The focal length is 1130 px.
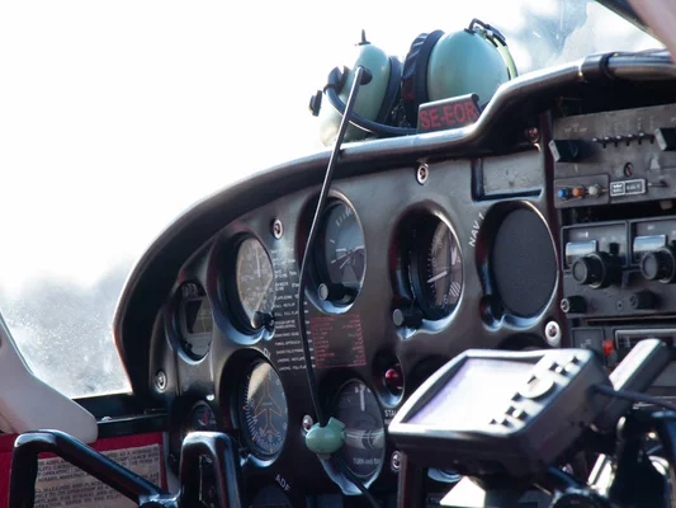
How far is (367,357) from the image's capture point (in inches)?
108

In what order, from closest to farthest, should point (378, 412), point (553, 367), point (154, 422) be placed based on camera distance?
point (553, 367)
point (378, 412)
point (154, 422)

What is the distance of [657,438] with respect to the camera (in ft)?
4.02

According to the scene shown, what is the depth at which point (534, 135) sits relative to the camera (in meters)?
2.27

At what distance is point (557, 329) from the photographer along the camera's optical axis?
2.25 metres

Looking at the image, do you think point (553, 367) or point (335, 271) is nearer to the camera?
point (553, 367)

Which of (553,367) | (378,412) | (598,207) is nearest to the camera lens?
(553,367)

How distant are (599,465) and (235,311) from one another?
2028mm

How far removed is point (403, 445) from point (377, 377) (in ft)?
4.81

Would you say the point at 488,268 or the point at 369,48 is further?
the point at 369,48

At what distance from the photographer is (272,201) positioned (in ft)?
9.96

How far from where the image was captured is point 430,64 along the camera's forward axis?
9.11 ft

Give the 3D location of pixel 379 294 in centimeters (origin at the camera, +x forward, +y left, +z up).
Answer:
(268, -10, -9)

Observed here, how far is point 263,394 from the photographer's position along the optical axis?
3.13 meters

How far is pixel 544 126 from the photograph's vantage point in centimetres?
224

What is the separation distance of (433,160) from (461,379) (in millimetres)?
1283

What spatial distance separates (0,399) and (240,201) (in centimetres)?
85

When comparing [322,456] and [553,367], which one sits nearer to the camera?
[553,367]

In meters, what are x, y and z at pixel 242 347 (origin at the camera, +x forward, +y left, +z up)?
(3.09, 0.26, -0.26)

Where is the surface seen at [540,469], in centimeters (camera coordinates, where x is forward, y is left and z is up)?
(115, -21, -22)

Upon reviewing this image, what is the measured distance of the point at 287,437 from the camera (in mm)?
2995

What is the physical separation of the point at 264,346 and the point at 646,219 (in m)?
1.31

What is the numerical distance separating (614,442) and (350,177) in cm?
161
